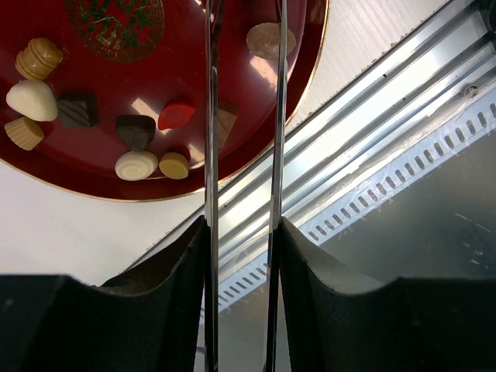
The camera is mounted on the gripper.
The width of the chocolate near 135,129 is 3.0 centimetres.
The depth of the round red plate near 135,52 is 23.2 centimetres.
